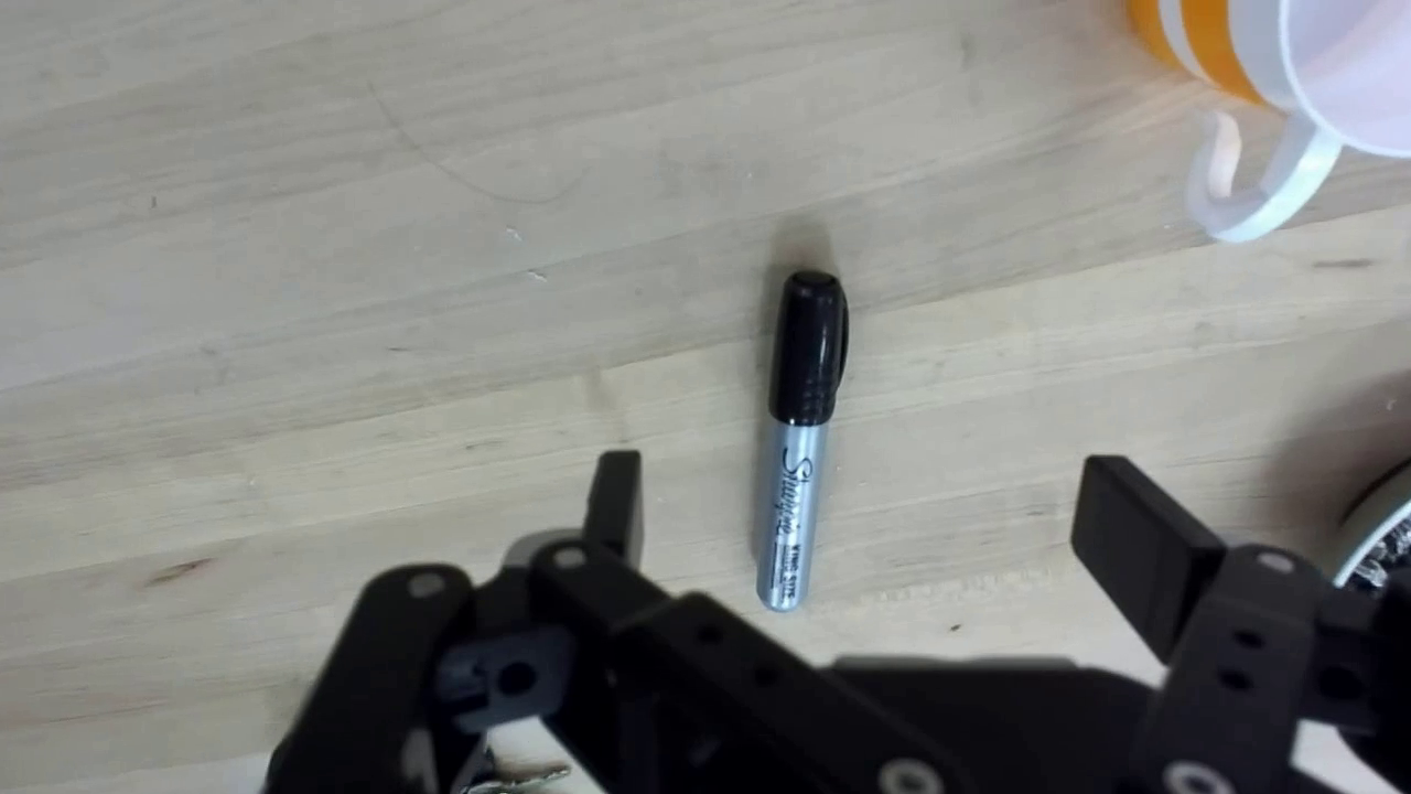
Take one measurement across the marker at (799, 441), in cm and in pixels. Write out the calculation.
Actual span: about 2.2 cm
Edges: (764, 437), (825, 444)
Span in pixels = sqrt((825 - 764)^2 + (444 - 437)^2) = 61 px
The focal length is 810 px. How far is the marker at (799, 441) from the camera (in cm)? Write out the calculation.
Distance = focal length * actual span / span in pixels = 810 * 2.2 / 61 = 29.2 cm
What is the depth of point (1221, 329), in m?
0.279
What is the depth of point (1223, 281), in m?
0.270
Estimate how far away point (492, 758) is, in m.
0.398
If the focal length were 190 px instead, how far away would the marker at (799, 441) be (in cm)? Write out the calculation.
Distance = focal length * actual span / span in pixels = 190 * 2.2 / 61 = 6.9 cm
